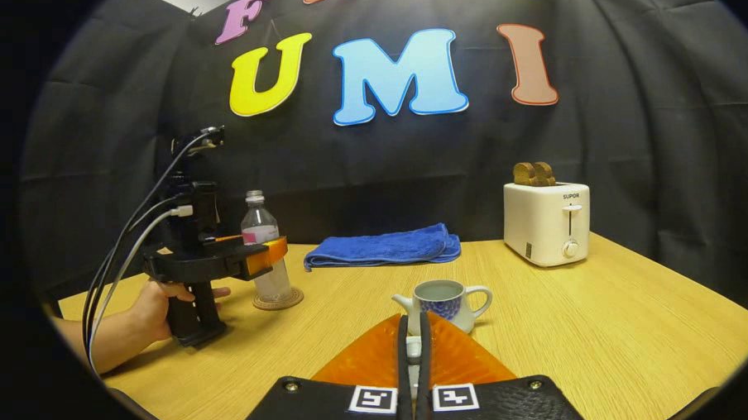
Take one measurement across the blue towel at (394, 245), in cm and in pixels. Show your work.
True span ≈ 33.9 cm
Edges: (313, 250), (459, 241)
Apparent span = sqrt((459 - 313)^2 + (250 - 241)^2) = 146 px
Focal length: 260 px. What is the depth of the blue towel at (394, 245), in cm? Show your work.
Depth = focal length * true span / apparent span = 260 * 33.9 / 146 = 60.4 cm
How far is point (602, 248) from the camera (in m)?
0.48
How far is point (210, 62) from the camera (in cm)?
64.2
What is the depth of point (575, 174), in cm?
63.4
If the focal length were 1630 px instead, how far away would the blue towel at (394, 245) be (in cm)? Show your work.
Depth = focal length * true span / apparent span = 1630 * 33.9 / 146 = 378.5 cm
